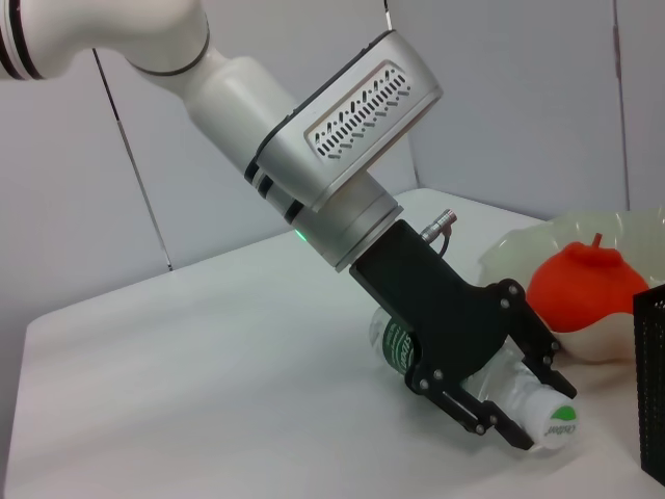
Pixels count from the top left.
> Depth reading at the surface at (x=97, y=304), in cm? Just the number.
81.3
> Depth reading at the surface at (x=455, y=98), in cm? Just the number.
83.7
> Depth reading at the surface at (x=149, y=463), in cm? Just the number.
46.8
> Depth reading at the surface at (x=360, y=141), in cm? Just the number.
32.8
> Depth reading at the surface at (x=125, y=238), in cm? Just the number.
85.9
> Depth reading at the surface at (x=502, y=147), in cm? Just the number.
78.2
